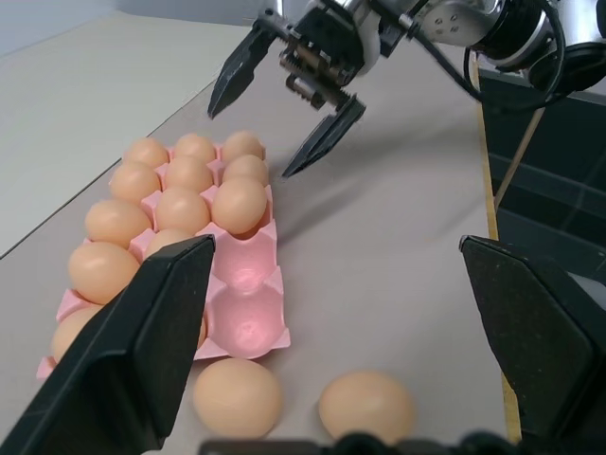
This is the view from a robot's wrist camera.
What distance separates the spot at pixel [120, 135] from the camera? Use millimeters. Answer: About 435 mm.
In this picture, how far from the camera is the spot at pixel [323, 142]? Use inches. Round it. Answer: Looks like 11 in.
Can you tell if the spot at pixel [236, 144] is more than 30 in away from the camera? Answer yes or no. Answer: no
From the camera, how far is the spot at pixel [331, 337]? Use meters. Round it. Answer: It's roughly 0.24 m from the lens.
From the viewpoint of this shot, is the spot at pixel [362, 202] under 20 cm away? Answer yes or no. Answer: no
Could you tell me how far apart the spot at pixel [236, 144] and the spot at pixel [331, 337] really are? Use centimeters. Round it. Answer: ~20 cm
